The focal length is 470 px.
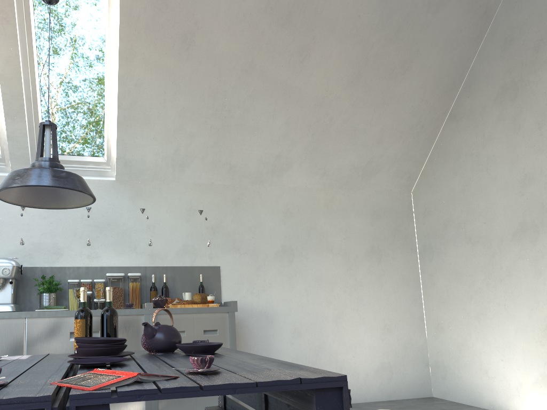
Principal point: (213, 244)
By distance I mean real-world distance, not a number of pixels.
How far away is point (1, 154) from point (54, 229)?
0.87m

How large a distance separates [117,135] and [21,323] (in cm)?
192

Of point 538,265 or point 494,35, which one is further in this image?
point 494,35

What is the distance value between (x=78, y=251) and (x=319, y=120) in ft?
9.02

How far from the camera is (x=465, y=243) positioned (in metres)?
4.77

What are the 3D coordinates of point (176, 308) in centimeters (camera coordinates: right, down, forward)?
(-35, 56, 411)

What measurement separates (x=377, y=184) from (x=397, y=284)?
3.83 feet

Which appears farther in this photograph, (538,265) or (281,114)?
(281,114)

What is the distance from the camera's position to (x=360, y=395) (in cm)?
502

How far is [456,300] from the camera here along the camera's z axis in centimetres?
488

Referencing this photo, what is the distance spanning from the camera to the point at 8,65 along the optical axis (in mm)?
3882

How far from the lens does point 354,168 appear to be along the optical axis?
5207 millimetres

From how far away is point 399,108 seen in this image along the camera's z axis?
4840 mm

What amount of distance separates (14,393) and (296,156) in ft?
13.8

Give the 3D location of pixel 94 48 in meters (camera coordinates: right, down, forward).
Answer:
(-1.04, -1.72, 4.09)

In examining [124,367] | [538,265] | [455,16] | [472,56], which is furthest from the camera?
[472,56]

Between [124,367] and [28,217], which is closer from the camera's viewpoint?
[124,367]

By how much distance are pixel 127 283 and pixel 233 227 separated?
1.26 metres

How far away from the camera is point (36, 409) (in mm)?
1147

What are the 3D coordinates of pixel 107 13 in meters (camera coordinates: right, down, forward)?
(-0.89, -1.94, 3.92)

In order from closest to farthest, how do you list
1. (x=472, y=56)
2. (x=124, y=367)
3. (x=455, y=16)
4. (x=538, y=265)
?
(x=124, y=367)
(x=538, y=265)
(x=455, y=16)
(x=472, y=56)

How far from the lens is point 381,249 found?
5.36 m

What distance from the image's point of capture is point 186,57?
4117 mm
